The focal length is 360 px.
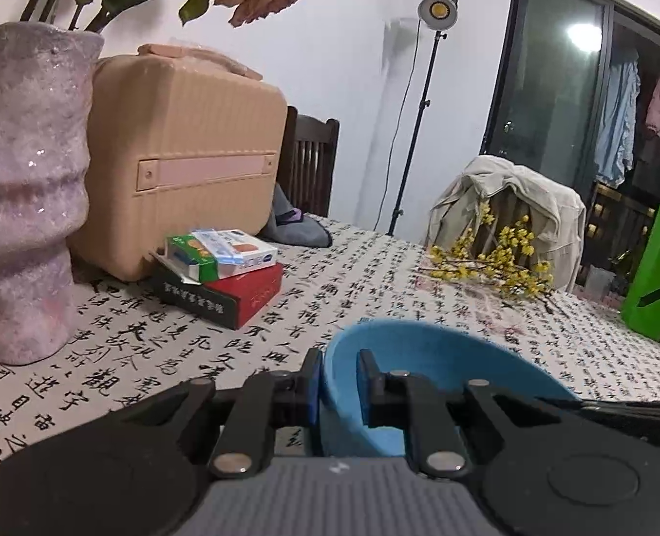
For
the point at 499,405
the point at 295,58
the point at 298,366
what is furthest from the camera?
the point at 295,58

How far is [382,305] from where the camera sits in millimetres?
463

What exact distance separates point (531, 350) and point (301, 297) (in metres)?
0.308

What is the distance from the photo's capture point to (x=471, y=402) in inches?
3.52

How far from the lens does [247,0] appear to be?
22.4cm

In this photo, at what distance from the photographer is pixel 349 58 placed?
1234mm

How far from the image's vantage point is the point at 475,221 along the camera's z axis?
128.0 cm

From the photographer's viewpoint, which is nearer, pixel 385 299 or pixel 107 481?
pixel 107 481

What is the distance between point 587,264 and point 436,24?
9.751 feet

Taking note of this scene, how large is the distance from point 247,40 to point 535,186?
1111 millimetres

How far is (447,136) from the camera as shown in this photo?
182.4 cm

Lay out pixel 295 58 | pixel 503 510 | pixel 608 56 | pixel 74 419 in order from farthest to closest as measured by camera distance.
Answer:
pixel 608 56
pixel 295 58
pixel 74 419
pixel 503 510

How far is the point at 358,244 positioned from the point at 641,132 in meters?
3.013

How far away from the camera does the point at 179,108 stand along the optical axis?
12.64 inches

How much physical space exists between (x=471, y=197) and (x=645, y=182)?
2.671 meters

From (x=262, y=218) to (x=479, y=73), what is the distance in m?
1.785

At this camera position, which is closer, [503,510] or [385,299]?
[503,510]

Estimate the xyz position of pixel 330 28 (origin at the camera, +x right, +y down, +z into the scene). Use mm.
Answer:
(-4, -764, 986)

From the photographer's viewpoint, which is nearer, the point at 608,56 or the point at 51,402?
the point at 51,402

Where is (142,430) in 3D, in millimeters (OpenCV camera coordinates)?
(-41, 35, 67)

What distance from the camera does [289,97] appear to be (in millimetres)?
909

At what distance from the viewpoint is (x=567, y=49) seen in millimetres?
1581

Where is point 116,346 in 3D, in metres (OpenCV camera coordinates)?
(-0.184, 0.067, 0.270)
